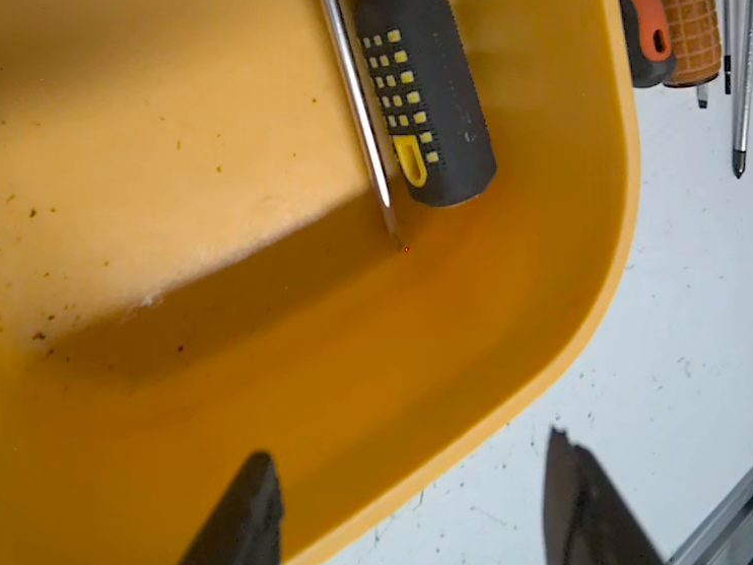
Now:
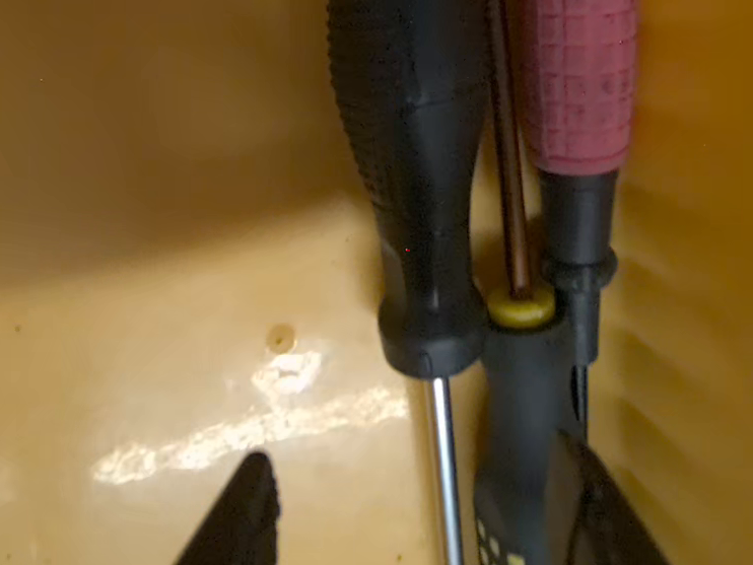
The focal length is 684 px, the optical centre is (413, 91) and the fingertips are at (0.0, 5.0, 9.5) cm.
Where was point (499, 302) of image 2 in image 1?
out of view
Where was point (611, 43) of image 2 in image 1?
out of view
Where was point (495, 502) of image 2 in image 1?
[369, 3]
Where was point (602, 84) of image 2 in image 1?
out of view
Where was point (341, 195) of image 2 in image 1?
out of view
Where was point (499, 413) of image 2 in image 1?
out of view
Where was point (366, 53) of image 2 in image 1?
out of view
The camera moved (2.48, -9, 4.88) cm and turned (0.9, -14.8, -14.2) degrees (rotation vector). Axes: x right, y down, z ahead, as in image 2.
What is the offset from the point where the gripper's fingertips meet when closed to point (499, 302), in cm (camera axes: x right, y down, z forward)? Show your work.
Match in image 1: out of view, so can't triangulate
Estimated depth: about 13.5 cm
Right of the camera: about 1.7 cm
Down from the camera: about 3.9 cm
Offset = (right, down, depth) - fingertips = (1.7, 3.9, 13.5) - (0.0, 5.0, 9.5) = (1.7, -1.1, 4.0) cm
Between the fingers? no
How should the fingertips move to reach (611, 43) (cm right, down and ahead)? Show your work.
Match in image 1: out of view, so can't triangulate
Estimated depth: about 12.0 cm
Right of the camera = (x - centre x) * depth / focal length = (611 - 413) * 12.0 / 684 = 3.5 cm
Down from the camera = (y - centre y) * depth / focal length = (43 - 91) * 12.0 / 684 = -0.8 cm
Offset = (right, down, depth) - fingertips = (3.5, -0.8, 12.0) - (0.0, 5.0, 9.5) = (3.5, -5.8, 2.5) cm
Between the fingers? no
